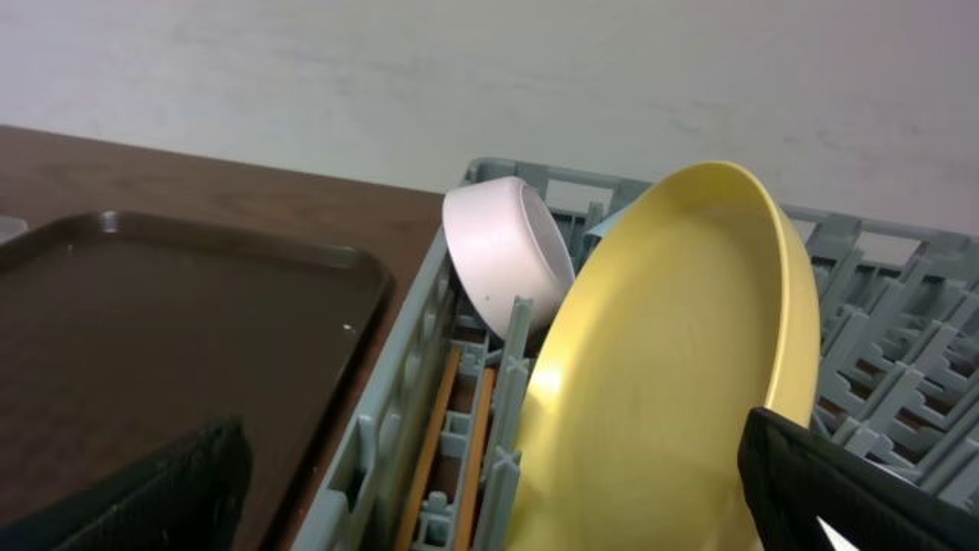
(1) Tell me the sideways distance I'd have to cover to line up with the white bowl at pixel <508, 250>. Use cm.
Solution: About 1.3cm right.
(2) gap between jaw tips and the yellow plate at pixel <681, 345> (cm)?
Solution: The yellow plate at pixel <681, 345> is 13.0cm away.
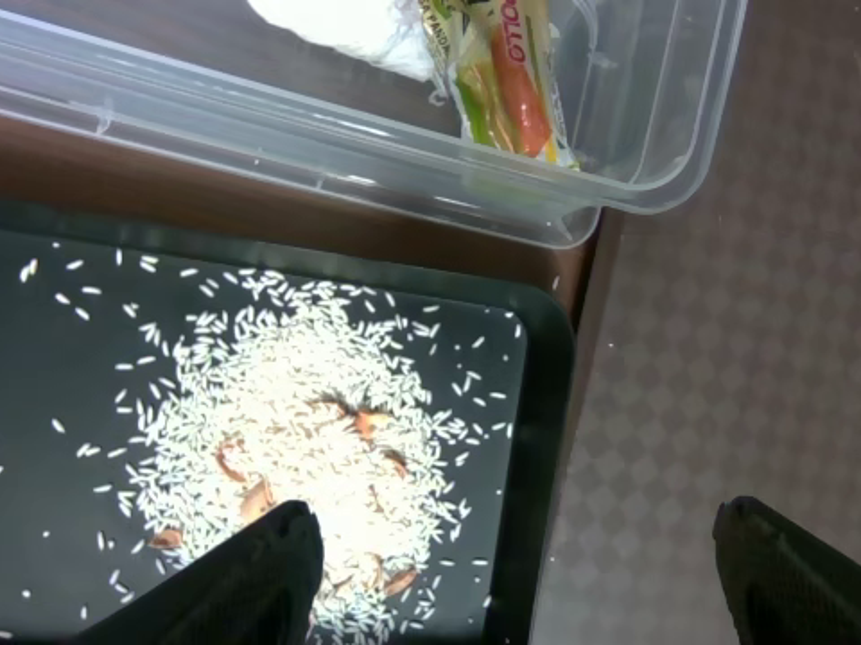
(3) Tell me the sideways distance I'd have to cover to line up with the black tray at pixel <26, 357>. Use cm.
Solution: About 18.8cm left.
